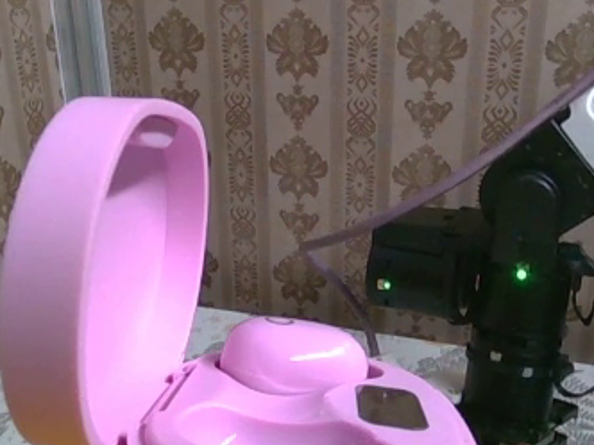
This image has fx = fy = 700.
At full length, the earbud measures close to 21 mm.
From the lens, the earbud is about 97 mm away.
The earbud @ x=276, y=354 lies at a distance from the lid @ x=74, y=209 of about 36 mm.
